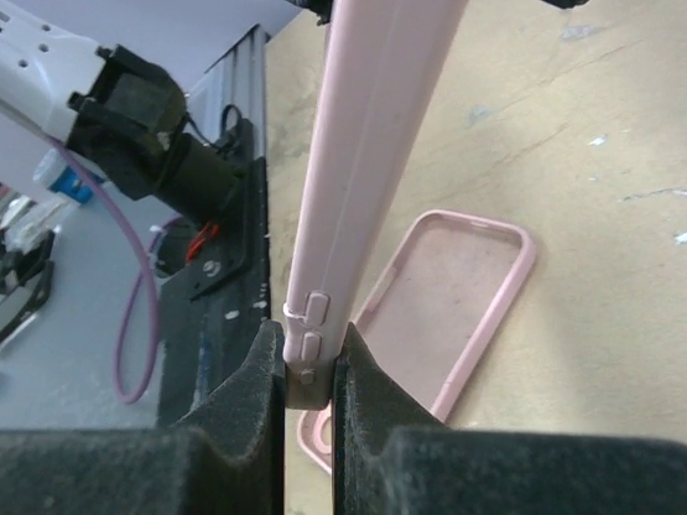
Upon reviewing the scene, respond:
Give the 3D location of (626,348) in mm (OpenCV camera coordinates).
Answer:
(112, 36, 216)

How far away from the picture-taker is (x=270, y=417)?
0.268 ft

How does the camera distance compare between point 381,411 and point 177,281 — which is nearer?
point 381,411

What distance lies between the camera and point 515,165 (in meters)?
0.300

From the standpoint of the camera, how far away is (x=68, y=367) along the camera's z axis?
0.536 m

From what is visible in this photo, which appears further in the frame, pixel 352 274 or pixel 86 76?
pixel 86 76

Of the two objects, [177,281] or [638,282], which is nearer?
[638,282]

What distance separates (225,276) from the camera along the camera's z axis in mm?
416

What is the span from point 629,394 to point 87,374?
18.21 inches

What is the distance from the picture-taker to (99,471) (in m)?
0.032

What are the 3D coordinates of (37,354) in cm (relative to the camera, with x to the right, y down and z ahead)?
(-36.2, 11.5, 61.2)

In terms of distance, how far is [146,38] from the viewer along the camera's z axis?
2.174 feet

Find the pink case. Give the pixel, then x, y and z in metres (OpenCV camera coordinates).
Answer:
(383, 119), at (0.005, -0.018, 0.070)

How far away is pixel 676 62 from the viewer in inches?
10.52

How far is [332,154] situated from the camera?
0.244 feet

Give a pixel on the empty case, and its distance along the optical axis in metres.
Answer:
(445, 298), 0.283 metres

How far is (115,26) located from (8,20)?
31.9 centimetres

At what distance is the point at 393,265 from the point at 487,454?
0.280 meters

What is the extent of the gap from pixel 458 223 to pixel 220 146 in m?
0.292
